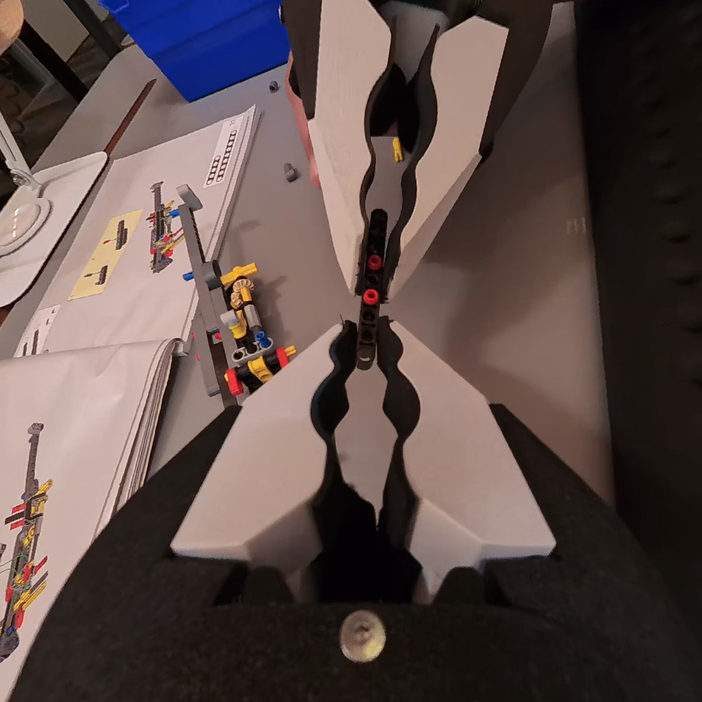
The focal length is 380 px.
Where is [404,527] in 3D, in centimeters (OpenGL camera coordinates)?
(1.0, -3.4, -7.0)

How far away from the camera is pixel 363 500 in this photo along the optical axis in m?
0.171

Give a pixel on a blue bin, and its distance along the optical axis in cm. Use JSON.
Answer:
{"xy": [210, 16], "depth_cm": 39.2}

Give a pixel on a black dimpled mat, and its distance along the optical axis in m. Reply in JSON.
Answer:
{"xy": [701, 360], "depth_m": 0.129}

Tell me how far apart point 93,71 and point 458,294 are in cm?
426.3

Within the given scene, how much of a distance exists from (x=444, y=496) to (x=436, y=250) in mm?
181

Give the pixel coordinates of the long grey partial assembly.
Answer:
[234,310]

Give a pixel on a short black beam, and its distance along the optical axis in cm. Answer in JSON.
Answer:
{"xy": [372, 242], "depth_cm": 16.0}

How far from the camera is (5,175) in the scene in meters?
2.447

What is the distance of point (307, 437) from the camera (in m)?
0.086

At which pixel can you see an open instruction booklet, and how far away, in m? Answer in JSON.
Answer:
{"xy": [62, 409], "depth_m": 0.268}

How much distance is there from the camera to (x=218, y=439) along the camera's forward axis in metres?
0.086

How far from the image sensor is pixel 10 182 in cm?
237.1

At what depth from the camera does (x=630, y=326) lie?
148 millimetres

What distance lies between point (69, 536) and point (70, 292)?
22.4 centimetres

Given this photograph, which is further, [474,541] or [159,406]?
[159,406]

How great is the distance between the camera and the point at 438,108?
13.9 centimetres

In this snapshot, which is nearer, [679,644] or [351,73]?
[679,644]

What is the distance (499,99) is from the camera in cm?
13.9

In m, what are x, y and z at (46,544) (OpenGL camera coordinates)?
(-0.176, -0.114, -0.225)

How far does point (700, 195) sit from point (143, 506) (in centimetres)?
22.7

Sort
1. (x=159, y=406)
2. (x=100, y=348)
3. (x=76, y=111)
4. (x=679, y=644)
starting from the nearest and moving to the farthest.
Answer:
1. (x=679, y=644)
2. (x=159, y=406)
3. (x=100, y=348)
4. (x=76, y=111)
